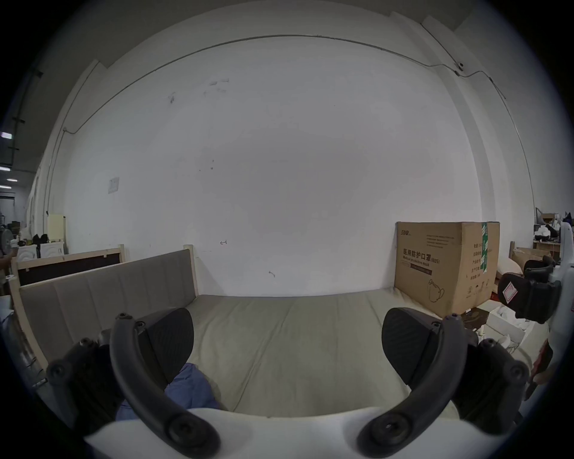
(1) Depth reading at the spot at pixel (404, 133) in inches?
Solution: About 41.8 inches.
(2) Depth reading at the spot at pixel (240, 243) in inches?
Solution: About 44.6 inches.
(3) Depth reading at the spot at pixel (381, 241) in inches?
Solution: About 43.9 inches.
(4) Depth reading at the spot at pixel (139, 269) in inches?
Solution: About 23.3 inches.
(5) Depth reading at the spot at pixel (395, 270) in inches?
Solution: About 43.5 inches.
